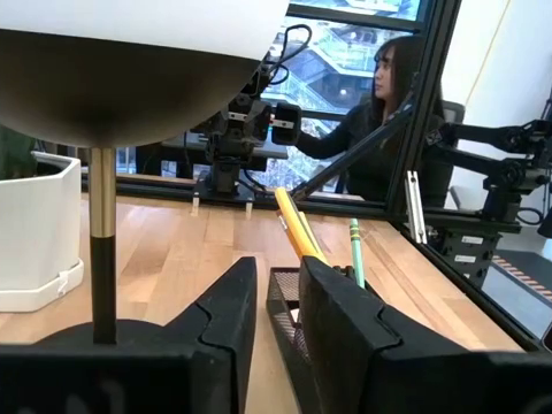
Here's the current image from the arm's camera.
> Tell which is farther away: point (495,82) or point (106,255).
point (495,82)
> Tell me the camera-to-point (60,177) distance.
34.0cm
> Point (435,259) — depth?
66.1cm
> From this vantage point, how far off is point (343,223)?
77.1cm
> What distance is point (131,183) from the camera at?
79.2cm
